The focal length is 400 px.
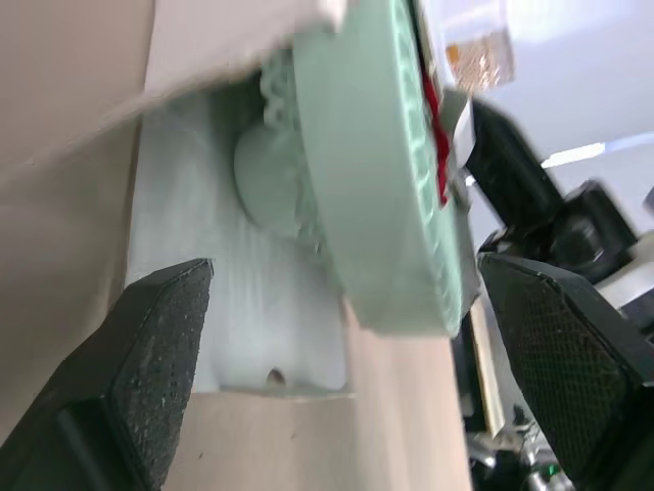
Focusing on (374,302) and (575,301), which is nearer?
(575,301)

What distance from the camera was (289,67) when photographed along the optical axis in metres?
0.09

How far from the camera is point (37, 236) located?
8.8cm

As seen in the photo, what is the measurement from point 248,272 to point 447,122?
0.09 m

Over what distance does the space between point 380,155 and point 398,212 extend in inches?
0.53

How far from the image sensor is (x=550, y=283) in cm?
7.4

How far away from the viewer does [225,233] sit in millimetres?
152

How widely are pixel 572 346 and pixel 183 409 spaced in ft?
0.23

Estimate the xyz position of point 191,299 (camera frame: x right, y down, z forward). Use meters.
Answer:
(-0.030, 0.012, 0.089)

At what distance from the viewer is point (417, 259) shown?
0.325 feet

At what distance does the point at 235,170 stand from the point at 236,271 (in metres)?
0.04

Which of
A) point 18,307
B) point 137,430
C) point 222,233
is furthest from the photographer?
point 222,233

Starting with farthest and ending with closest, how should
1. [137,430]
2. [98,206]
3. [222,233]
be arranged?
[222,233]
[98,206]
[137,430]

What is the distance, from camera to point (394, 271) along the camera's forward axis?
10.4cm

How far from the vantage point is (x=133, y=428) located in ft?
0.19

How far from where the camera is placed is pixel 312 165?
0.09 m

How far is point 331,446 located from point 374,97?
0.18 metres

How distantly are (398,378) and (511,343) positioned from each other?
26.7 cm

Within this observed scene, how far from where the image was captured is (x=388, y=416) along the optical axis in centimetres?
29.5

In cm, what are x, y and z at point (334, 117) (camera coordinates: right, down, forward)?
(0.2, -2.8, 8.7)

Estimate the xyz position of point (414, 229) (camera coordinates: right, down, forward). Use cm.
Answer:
(2.0, -0.4, 9.4)

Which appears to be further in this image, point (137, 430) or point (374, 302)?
point (374, 302)

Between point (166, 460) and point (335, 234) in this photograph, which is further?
point (335, 234)
